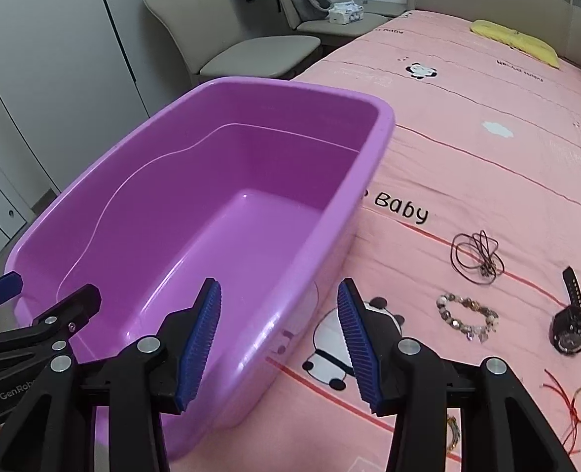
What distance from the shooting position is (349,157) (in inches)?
13.15

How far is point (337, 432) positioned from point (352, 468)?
0.144ft

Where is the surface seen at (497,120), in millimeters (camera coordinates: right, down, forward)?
(487, -258, 547)

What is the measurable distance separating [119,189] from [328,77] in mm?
624

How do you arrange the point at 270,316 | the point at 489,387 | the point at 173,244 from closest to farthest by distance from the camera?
the point at 489,387 < the point at 270,316 < the point at 173,244

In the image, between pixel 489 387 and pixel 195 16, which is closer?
pixel 489 387

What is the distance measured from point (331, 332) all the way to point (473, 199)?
12.07 inches

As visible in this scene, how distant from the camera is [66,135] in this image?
34.44 inches

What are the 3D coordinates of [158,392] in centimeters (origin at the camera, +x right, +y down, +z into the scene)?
(-3.3, 4.0, 6.4)

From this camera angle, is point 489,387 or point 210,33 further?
point 210,33

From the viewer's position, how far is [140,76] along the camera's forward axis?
100.8cm

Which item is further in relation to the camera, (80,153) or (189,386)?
(80,153)

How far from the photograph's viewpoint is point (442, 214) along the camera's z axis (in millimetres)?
402

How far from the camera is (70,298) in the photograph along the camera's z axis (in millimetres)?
129

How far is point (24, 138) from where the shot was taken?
2.392ft

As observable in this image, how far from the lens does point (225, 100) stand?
361mm

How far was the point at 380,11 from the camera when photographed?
1254 mm

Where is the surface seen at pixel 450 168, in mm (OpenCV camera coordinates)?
(276, -111, 460)

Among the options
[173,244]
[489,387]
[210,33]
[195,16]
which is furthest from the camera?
[210,33]

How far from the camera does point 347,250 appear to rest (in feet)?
1.235

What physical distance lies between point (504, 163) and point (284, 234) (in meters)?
0.437

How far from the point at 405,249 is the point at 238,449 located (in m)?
0.309

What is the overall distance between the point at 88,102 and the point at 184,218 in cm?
92.9
